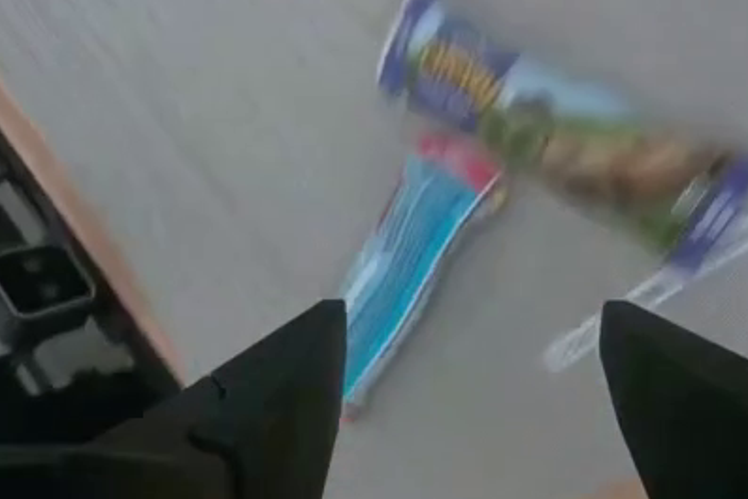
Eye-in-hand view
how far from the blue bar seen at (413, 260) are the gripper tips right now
133 mm
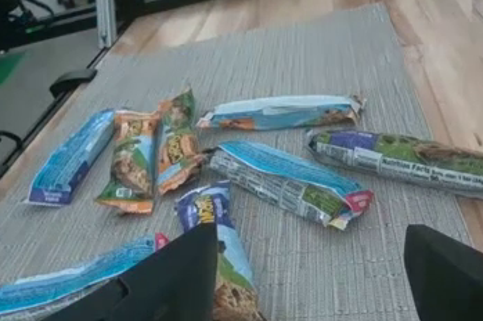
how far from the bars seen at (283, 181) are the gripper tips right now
177 mm
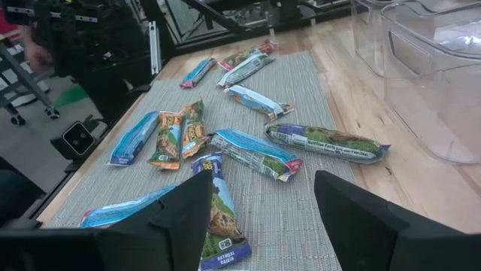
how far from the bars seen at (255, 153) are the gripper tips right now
169 mm
